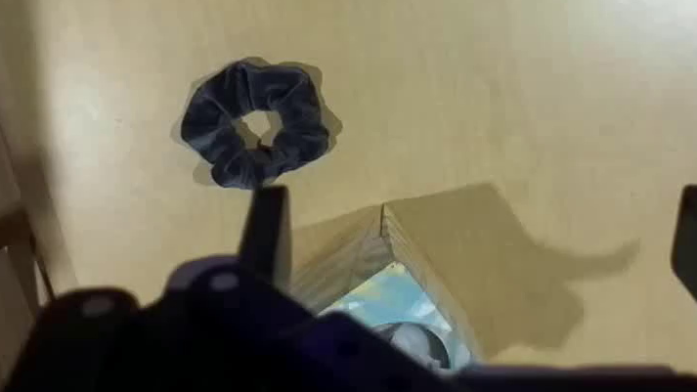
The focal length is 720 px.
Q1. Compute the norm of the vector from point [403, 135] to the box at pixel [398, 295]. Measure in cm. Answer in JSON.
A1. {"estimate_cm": 15.0}

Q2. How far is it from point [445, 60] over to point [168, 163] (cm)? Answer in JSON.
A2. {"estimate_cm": 21.9}

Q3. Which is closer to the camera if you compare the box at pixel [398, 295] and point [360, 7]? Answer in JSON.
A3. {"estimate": "box at pixel [398, 295]"}

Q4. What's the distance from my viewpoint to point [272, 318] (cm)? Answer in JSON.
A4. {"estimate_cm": 10.7}

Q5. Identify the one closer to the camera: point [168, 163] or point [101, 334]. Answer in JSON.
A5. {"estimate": "point [101, 334]"}

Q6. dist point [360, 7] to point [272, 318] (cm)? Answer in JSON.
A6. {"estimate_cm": 43.1}

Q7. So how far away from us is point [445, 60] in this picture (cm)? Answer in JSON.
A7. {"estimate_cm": 51.9}

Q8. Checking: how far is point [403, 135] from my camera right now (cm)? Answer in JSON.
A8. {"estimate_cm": 53.2}

